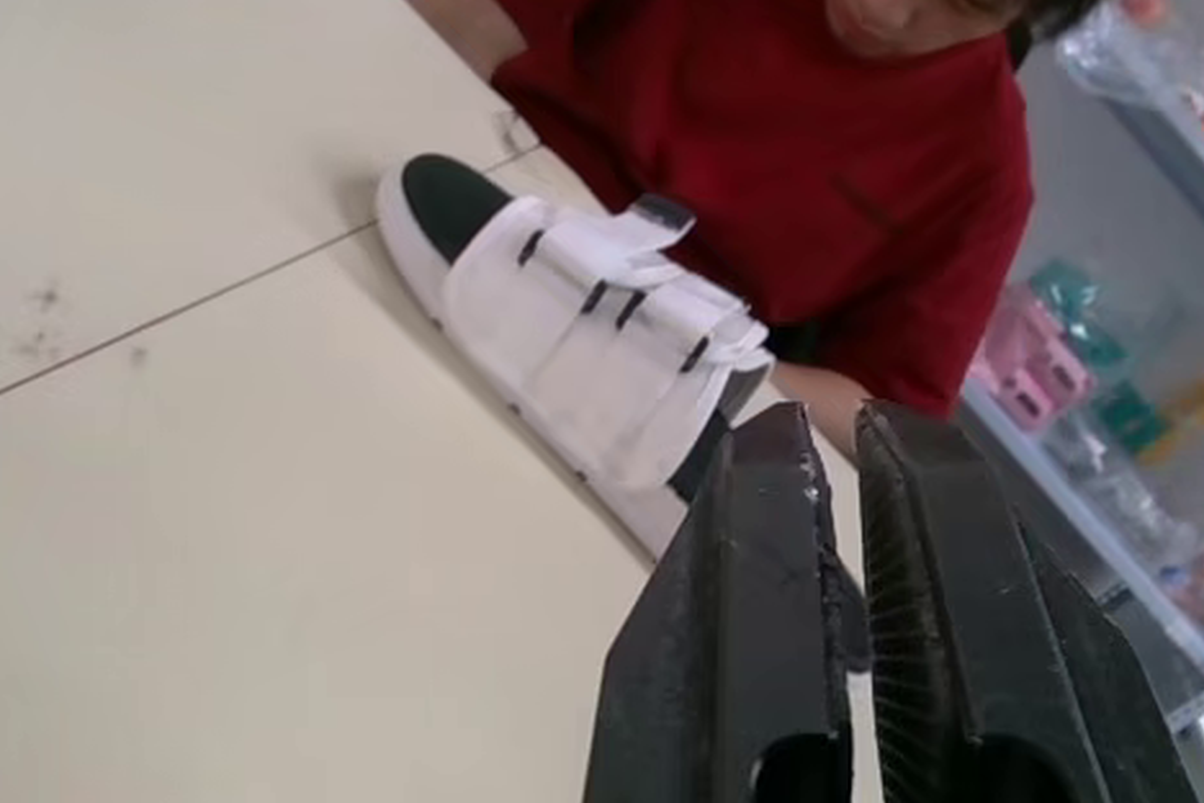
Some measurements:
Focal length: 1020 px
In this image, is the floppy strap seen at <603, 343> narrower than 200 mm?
yes
